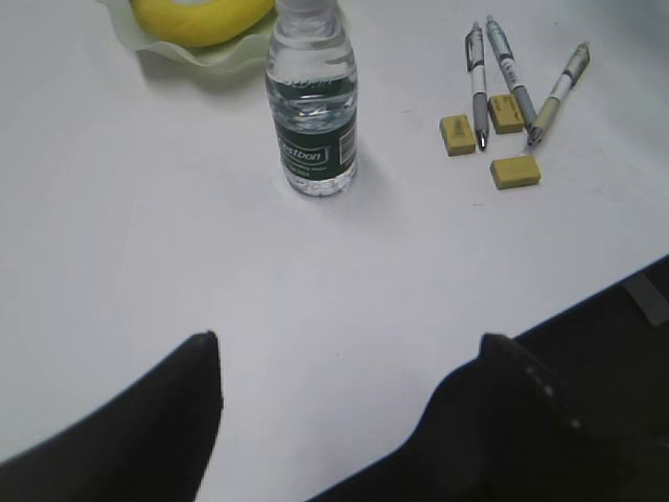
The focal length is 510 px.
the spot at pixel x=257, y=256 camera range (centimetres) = 37
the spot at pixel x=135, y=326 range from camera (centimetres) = 35
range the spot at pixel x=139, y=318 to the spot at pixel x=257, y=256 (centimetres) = 9
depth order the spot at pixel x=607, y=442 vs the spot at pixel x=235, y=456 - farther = spot at pixel x=235, y=456
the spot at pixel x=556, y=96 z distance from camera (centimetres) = 43
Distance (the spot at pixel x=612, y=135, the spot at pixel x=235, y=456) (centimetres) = 37
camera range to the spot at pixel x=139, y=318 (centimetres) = 35
